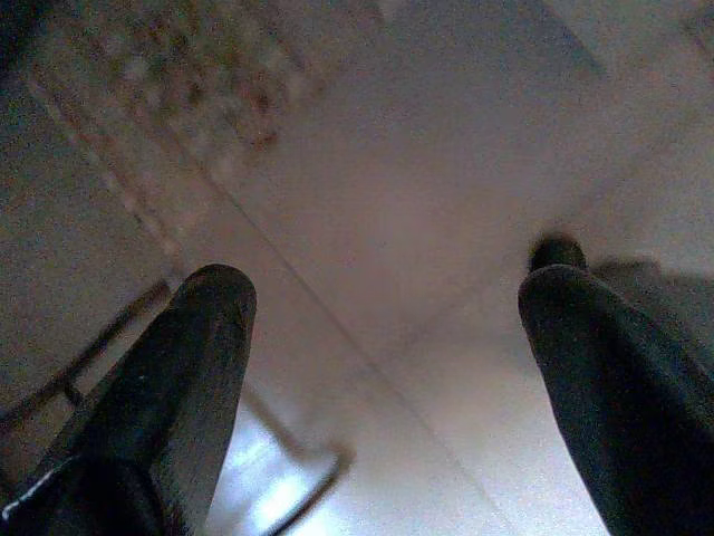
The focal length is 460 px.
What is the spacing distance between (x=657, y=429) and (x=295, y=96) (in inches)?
25.93

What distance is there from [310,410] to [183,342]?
0.65m

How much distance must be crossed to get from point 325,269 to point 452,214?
0.20 meters

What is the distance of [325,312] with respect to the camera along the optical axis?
0.67m

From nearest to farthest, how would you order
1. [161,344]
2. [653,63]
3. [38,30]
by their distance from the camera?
1. [161,344]
2. [653,63]
3. [38,30]

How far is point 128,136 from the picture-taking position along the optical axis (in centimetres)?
73.4

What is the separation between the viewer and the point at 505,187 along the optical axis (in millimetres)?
589

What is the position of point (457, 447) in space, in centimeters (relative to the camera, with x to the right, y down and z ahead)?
(13.7, 25.1, 63.4)

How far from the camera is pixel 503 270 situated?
0.60 metres

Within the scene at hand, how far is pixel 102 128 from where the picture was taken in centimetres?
74.8

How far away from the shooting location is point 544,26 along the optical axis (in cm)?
55.7

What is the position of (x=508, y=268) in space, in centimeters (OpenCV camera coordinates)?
(19.4, 0.1, 59.7)

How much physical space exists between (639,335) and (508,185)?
55.2cm

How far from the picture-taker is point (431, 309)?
62.8cm

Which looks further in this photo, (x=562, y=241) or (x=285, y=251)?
(x=285, y=251)

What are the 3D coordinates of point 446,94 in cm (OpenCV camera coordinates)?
(11.4, -22.7, 59.5)

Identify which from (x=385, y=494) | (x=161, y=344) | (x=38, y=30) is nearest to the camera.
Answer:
(x=161, y=344)

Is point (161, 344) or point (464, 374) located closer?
point (161, 344)

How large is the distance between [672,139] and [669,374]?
1.980 ft

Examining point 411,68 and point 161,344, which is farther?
point 411,68

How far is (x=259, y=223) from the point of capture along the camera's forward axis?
68.2 centimetres

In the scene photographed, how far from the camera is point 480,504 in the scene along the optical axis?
0.63 meters

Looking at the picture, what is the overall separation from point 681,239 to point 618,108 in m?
0.17
